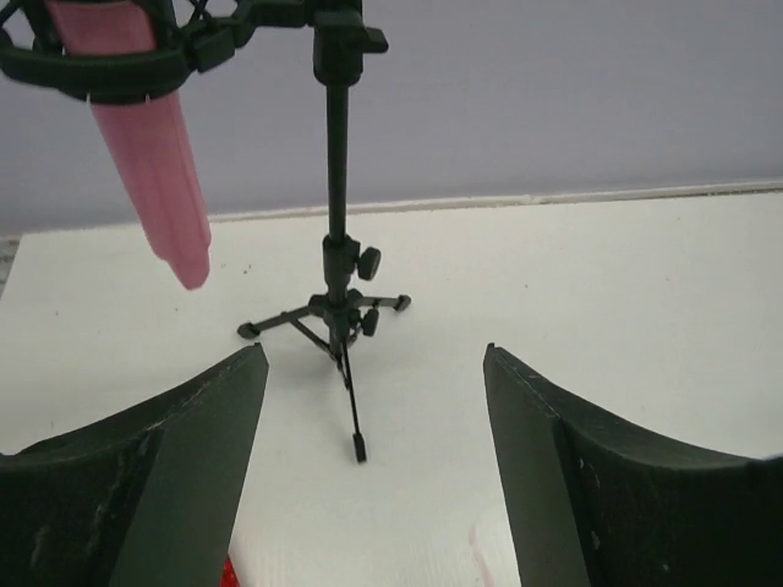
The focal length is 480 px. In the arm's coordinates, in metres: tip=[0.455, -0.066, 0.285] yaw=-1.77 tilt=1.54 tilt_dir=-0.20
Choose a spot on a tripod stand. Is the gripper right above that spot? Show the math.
Tripod stand: at (344, 39)
Going straight down, the gripper lands at: (347, 539)
Gap right in the image: about -0.018 m
Gap up in the image: about 0.119 m
Image right, in the arm's axes = (cos(yaw), sin(yaw)) = (cos(-1.77), sin(-1.77)) = (-0.198, -0.980)
Image up, in the arm's axes = (-sin(yaw), cos(yaw)) = (0.980, -0.198)
Move = gap right * image right + gap up * image up = -0.018 * (-0.198, -0.980) + 0.119 * (0.980, -0.198) = (0.120, -0.006) m
Target = tip + move = (0.455, -0.066) + (0.120, -0.006) = (0.575, -0.072) m
Length of the move = sqrt(0.120^2 + (-0.006)^2) = 0.120 m
Lined up (within 0.02 m)? 0.120 >= 0.02, so no
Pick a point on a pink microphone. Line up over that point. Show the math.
Pink microphone: at (144, 135)
Going straight down, the gripper lands at: (347, 539)
Gap right in the image: about -0.094 m
Gap up in the image: about 0.089 m
Image right, in the arm's axes = (cos(yaw), sin(yaw)) = (cos(-1.77), sin(-1.77)) = (-0.198, -0.980)
Image up, in the arm's axes = (-sin(yaw), cos(yaw)) = (0.980, -0.198)
Move = gap right * image right + gap up * image up = -0.094 * (-0.198, -0.980) + 0.089 * (0.980, -0.198) = (0.106, 0.074) m
Target = tip + move = (0.455, -0.066) + (0.106, 0.074) = (0.561, 0.008) m
Length of the move = sqrt(0.106^2 + 0.074^2) = 0.129 m
Already lined up (within 0.02 m)? 0.129 >= 0.02, so no
